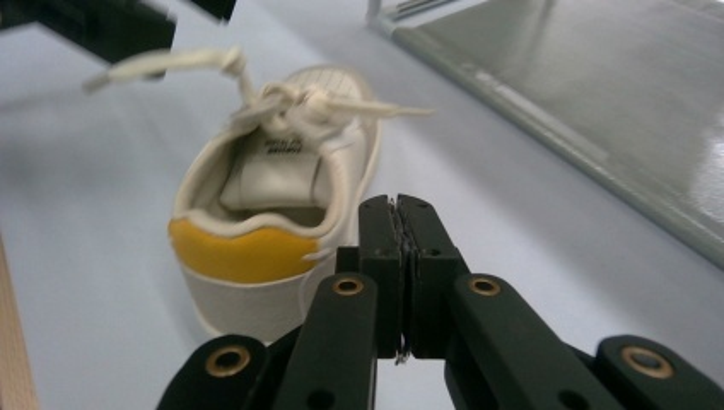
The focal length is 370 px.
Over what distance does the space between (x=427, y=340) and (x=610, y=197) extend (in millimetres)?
178

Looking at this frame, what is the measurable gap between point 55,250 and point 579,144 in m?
0.290

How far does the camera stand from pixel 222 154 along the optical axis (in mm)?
152

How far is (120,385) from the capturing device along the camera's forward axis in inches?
5.69

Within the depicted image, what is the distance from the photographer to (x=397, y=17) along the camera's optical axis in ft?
1.022

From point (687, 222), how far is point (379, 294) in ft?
0.639

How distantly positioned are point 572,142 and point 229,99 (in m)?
0.220

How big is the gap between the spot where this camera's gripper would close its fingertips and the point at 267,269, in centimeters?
3.8

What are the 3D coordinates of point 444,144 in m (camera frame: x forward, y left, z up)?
(0.225, -0.050, 0.036)

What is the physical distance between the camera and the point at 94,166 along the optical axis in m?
0.215

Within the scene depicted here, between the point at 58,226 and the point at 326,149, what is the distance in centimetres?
15.5

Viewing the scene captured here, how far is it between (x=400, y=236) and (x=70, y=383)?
0.151 m

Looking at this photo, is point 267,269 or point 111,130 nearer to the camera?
point 267,269

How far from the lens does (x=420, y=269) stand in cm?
7.4

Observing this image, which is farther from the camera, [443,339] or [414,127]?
[414,127]

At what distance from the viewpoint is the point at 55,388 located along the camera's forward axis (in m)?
0.144

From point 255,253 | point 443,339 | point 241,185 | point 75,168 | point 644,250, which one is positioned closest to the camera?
point 443,339

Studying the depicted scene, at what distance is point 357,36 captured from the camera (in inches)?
11.76

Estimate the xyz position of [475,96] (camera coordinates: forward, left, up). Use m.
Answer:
(0.251, -0.077, 0.073)

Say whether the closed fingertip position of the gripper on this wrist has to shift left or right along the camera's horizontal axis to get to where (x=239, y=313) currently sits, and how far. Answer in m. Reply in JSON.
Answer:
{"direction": "left", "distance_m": 0.047}

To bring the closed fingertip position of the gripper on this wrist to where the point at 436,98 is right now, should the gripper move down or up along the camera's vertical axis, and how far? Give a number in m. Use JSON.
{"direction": "up", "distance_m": 0.079}

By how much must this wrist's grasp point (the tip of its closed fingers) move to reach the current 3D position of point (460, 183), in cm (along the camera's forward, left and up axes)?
(9.4, -4.6, 1.8)

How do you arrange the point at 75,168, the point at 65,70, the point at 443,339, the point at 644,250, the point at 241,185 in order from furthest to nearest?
the point at 65,70
the point at 75,168
the point at 644,250
the point at 241,185
the point at 443,339

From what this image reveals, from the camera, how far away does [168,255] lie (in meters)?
0.179

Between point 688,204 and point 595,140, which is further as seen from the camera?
point 595,140

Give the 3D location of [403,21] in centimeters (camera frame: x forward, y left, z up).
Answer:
(30.9, -3.6, 15.3)

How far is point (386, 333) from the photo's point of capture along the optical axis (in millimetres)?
74
